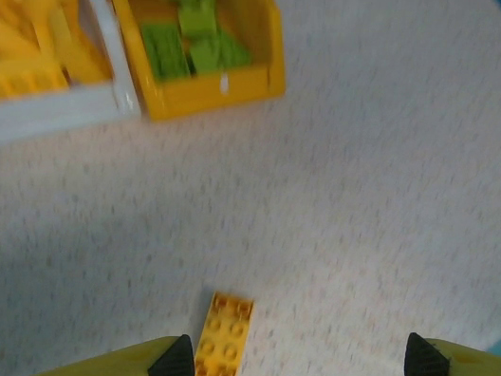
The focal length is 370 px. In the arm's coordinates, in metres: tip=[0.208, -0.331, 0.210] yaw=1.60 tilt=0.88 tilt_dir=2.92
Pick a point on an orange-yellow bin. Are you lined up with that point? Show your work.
Orange-yellow bin: at (250, 15)
Going straight down, the gripper lands at: (227, 360)
Error right in the image ≈ -0.005 m, ignoring height (the point only appears right of the landing spot because of the viewpoint)
Error up in the image ≈ 0.290 m
Image right, in the arm's axes = (cos(yaw), sin(yaw)) = (cos(1.60), sin(1.60)) = (-0.029, 1.000)
Image up, in the arm's axes = (-sin(yaw), cos(yaw)) = (-1.000, -0.029)
Move = error right · image right + error up · image up = -0.005 · (-0.029, 1.000) + 0.290 · (-1.000, -0.029) = (-0.290, -0.013) m
Target = tip + move = (0.208, -0.331) + (-0.290, -0.013) = (-0.082, -0.344) m
Distance to move = √((-0.290)² + (-0.013)²) = 0.290 m
Lined up (within 0.02 m)? 0.290 ≥ 0.02, so no
